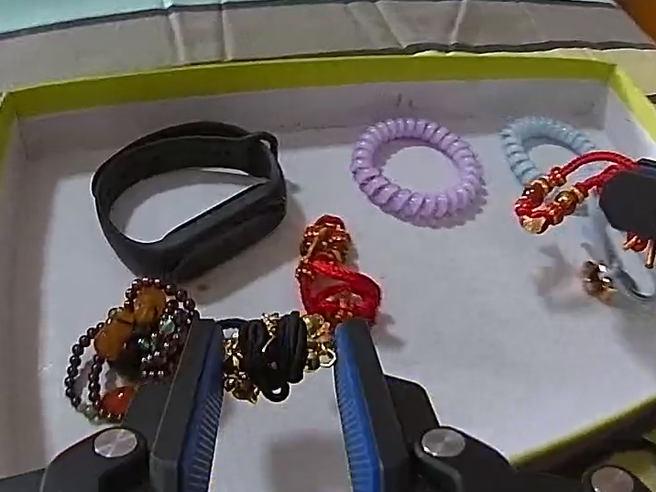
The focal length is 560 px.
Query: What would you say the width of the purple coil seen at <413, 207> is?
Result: 5.1 cm
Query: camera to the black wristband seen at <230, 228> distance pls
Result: 17.3 cm
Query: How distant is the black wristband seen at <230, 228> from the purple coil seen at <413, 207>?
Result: 6.8 cm
